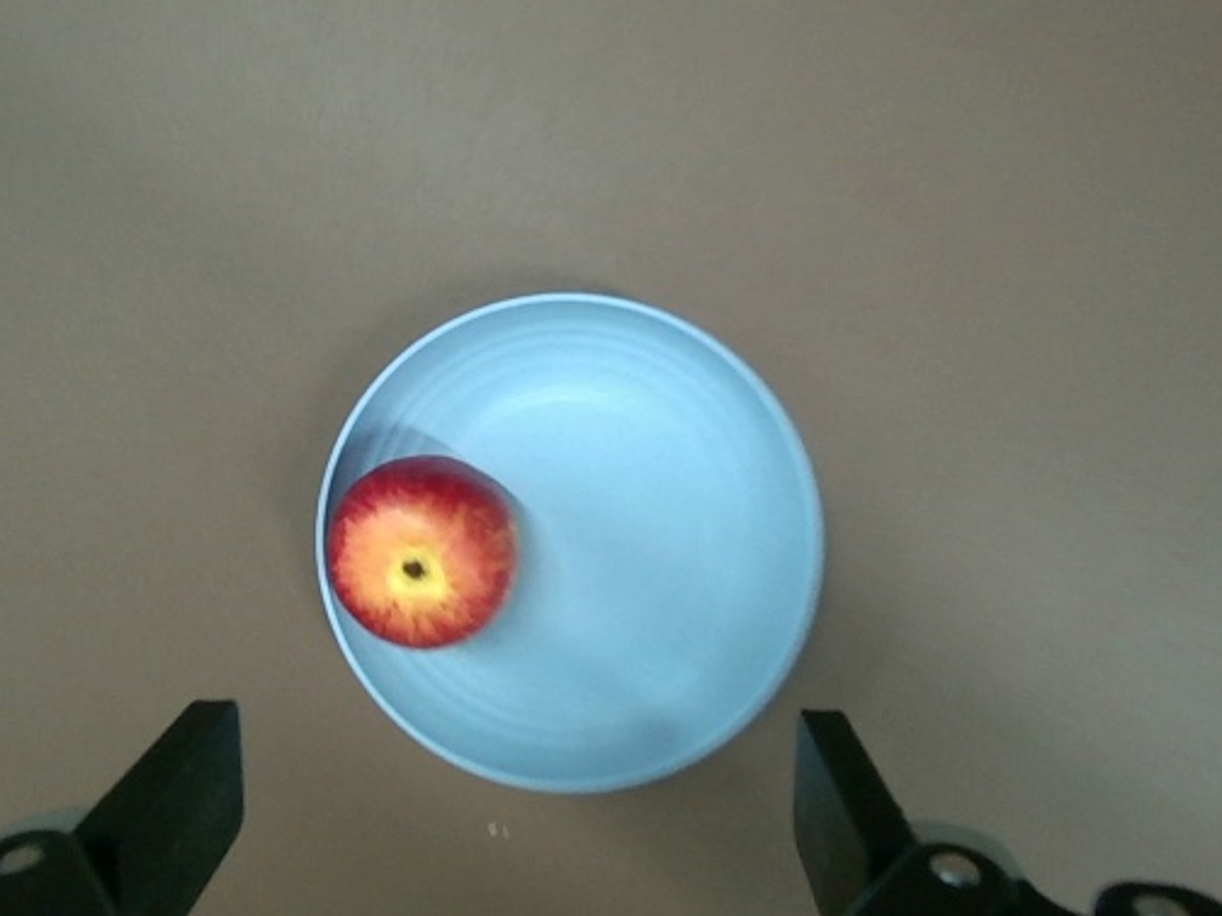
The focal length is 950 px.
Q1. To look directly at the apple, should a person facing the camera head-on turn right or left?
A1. Right.

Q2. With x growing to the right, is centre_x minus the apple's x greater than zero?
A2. Yes.

